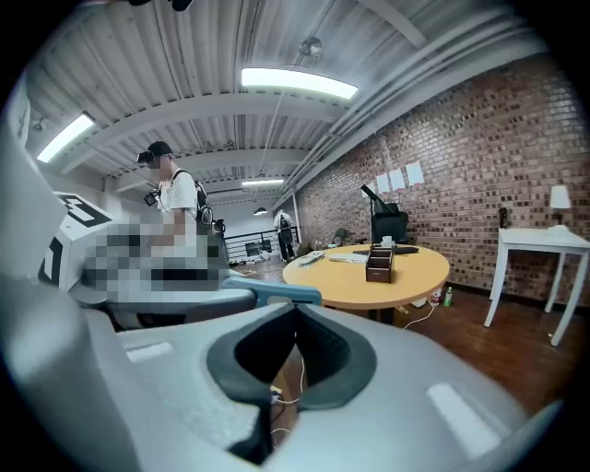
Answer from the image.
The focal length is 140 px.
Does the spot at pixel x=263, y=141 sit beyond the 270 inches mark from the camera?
no
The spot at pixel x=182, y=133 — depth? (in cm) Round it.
roughly 177 centimeters
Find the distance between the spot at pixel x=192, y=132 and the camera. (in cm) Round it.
roughly 185 centimeters
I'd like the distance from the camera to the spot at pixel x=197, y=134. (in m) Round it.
roughly 1.95 meters
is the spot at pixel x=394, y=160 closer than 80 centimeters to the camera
no
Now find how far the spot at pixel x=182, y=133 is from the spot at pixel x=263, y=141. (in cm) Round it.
roughly 170 centimeters
